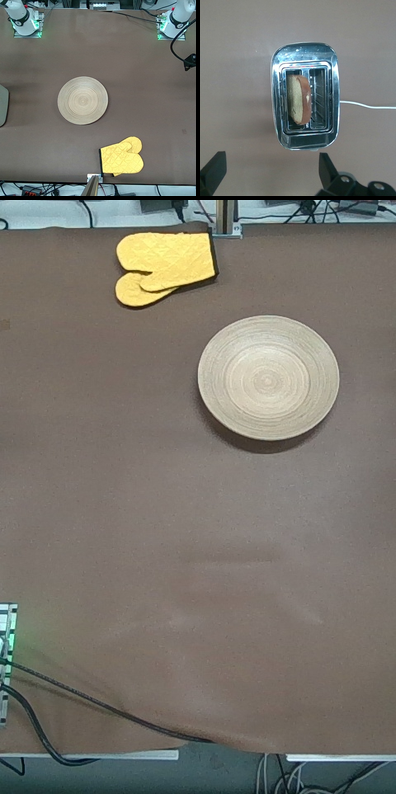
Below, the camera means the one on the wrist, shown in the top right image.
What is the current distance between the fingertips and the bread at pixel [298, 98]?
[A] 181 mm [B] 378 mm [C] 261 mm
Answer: A
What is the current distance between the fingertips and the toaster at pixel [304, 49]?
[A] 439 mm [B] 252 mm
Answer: B
